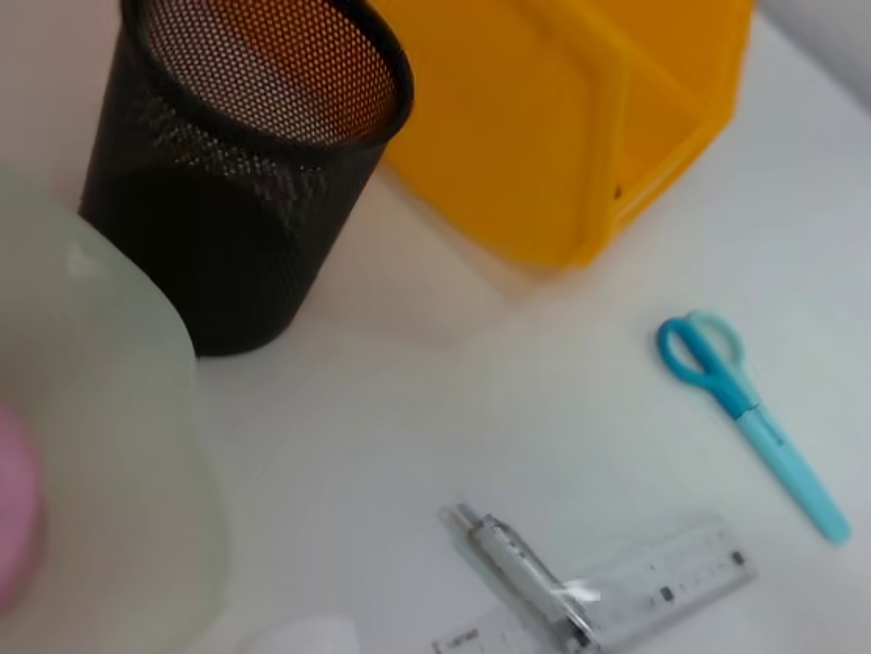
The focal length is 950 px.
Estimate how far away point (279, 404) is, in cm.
33.2
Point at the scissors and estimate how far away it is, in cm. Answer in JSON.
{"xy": [721, 376], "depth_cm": 44.0}
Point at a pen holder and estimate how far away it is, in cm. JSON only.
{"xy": [235, 97], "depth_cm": 30.9}
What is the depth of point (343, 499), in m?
0.323
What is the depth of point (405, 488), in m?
0.337
